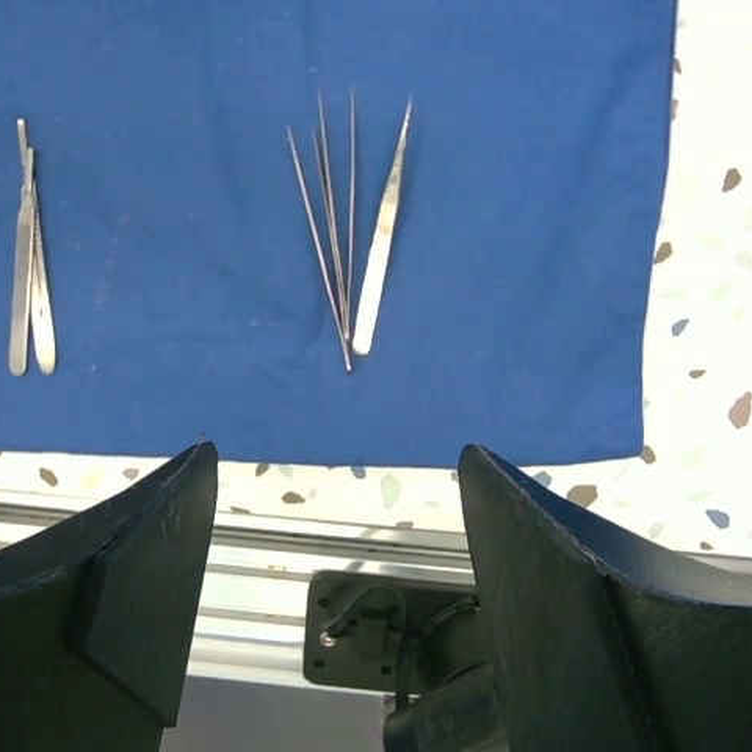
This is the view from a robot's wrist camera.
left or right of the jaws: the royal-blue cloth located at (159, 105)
Left
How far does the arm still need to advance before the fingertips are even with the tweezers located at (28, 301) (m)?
About 0.175m
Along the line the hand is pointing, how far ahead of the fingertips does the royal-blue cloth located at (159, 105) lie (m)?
About 0.236m
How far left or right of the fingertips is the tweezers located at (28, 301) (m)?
Left by 0.176m
